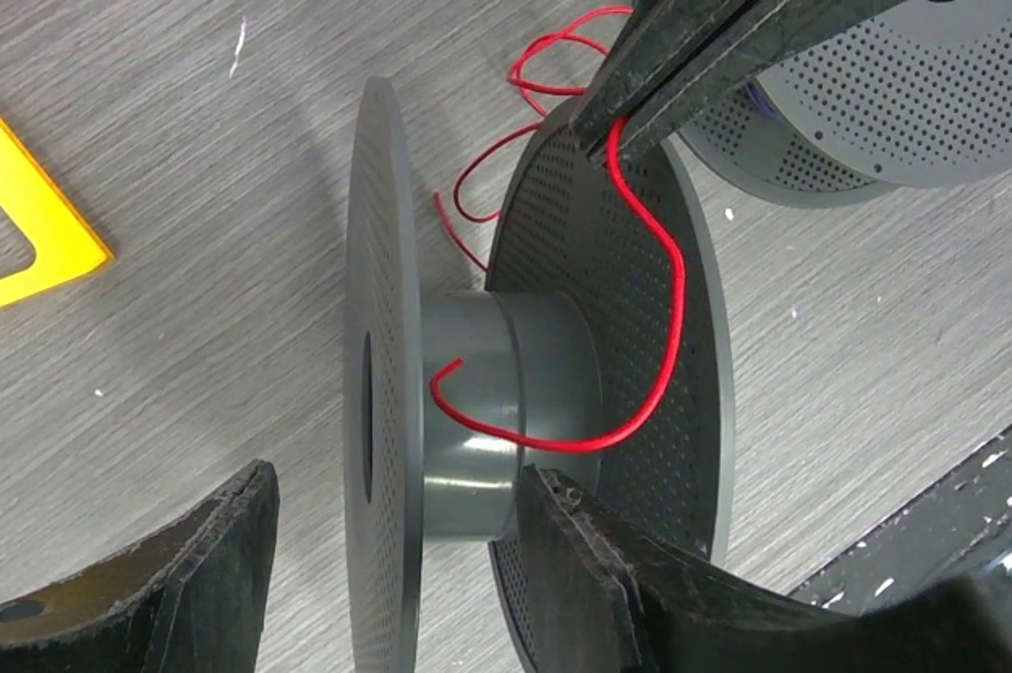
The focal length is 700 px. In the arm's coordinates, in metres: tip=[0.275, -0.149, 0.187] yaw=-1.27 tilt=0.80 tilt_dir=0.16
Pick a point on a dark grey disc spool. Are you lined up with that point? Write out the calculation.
Dark grey disc spool: at (948, 89)
Spot straight below the gripper: (405, 475)
Error right in the image ≈ 0.234 m
Error up in the image ≈ 0.129 m
Image right, in the arm's axes = (cos(yaw), sin(yaw)) = (cos(-1.27), sin(-1.27)) = (0.296, -0.955)
Image up, in the arm's axes = (-sin(yaw), cos(yaw)) = (0.955, 0.296)
Move = error right × image right + error up × image up = 0.234 × (0.296, -0.955) + 0.129 × (0.955, 0.296) = (0.192, -0.185) m
Goal = tip + move = (0.275, -0.149) + (0.192, -0.185) = (0.467, -0.334) m
Distance to move = √(0.192² + (-0.185)²) = 0.267 m
Lined up (within 0.02 m)? 0.267 ≥ 0.02, so no
